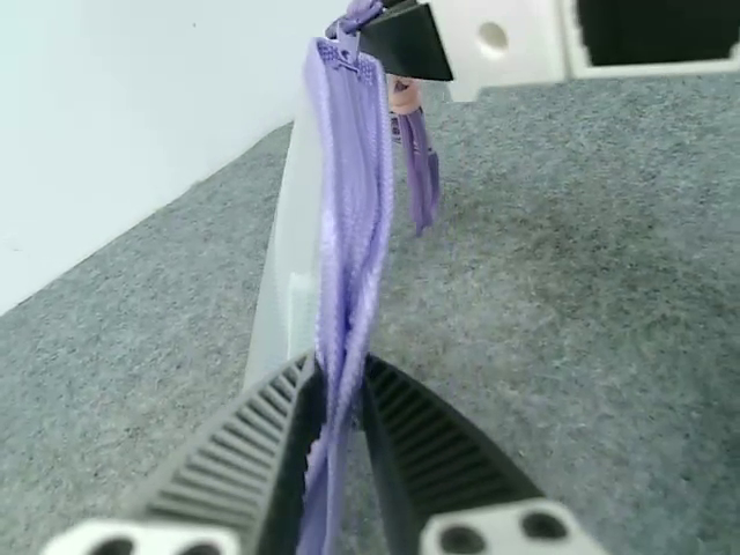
Prompt: What's the depth of the point at (x=117, y=123) in this frame (cm)? Digits only.
Response: 46.1

Prompt: Can you tell how far the point at (x=476, y=133) is from the camera (cm)? Digits only.
Response: 47.5

Prompt: How much farther into the scene does the point at (x=84, y=51) lie than the point at (x=459, y=368) (cm)? Digits only.
Response: 11.9

Prompt: Along the viewing direction, how far away is the point at (x=571, y=125) (cm)? Digits only.
Response: 44.9

Prompt: Please compare the point at (x=473, y=222) and the point at (x=590, y=100) and say which is nearer to the camera.
Response: point at (x=473, y=222)

